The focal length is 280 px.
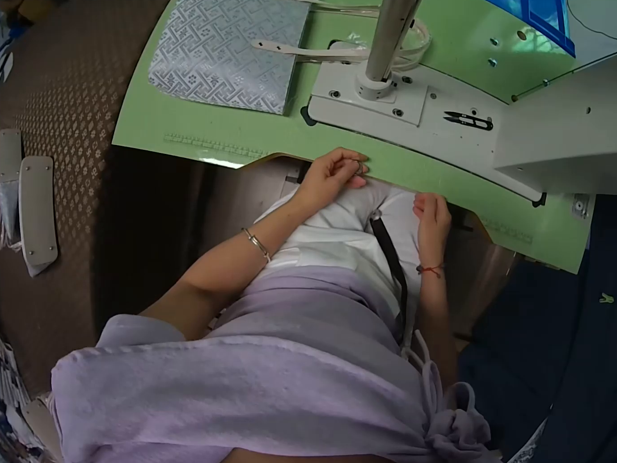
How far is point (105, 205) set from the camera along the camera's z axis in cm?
59.5

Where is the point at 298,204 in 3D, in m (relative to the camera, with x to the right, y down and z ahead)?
(-0.016, -0.042, 0.424)

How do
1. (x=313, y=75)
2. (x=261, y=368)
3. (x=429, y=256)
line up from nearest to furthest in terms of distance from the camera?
1. (x=261, y=368)
2. (x=429, y=256)
3. (x=313, y=75)

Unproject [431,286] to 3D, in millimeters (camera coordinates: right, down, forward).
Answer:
(190, 85, 392)

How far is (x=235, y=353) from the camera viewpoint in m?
0.180

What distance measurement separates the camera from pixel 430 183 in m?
0.461

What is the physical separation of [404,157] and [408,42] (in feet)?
0.805

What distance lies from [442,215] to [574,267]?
0.439m

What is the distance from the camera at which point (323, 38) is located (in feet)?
1.467

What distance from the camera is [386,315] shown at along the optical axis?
1.265 feet

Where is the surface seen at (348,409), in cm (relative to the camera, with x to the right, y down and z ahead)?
(2.4, 12.3, 15.9)

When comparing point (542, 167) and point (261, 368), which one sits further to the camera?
point (542, 167)

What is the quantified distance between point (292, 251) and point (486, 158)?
0.405 metres

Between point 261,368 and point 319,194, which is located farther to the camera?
point 319,194

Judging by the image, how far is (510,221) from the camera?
0.450 metres

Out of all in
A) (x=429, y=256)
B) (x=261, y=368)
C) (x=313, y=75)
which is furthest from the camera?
(x=313, y=75)

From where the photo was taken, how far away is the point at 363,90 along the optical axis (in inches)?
16.38

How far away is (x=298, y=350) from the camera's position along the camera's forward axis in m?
0.187

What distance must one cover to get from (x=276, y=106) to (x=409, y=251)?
34.8 cm

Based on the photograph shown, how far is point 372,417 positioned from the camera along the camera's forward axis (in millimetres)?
156

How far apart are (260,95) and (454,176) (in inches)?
14.87

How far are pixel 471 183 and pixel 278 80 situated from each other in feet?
1.307
